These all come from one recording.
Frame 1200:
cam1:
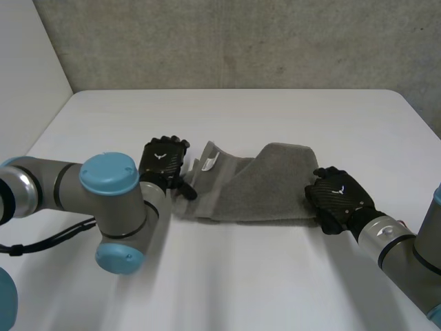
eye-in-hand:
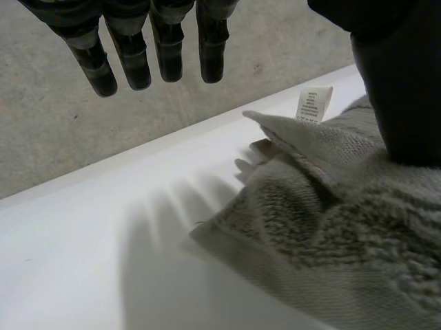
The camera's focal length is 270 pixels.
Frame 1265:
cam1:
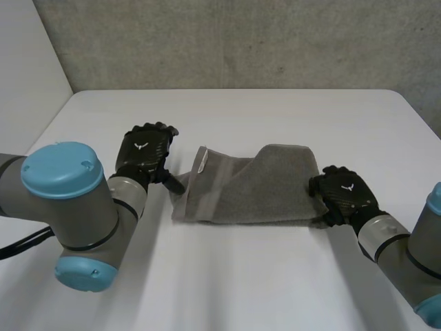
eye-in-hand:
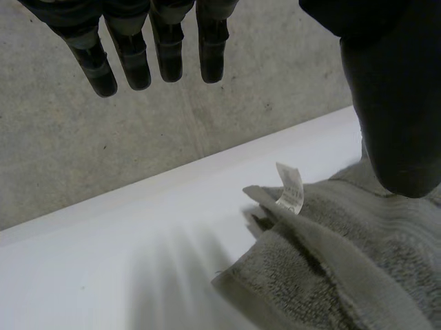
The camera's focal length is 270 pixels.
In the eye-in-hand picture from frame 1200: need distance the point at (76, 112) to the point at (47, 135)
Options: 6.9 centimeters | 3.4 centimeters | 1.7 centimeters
6.9 centimeters
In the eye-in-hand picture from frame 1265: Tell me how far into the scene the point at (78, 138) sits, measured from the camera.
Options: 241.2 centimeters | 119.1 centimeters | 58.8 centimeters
58.8 centimeters
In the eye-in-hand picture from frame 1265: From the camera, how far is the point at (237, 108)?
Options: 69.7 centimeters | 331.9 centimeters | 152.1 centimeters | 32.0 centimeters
69.7 centimeters
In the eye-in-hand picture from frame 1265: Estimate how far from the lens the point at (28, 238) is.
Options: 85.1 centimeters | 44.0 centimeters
44.0 centimeters
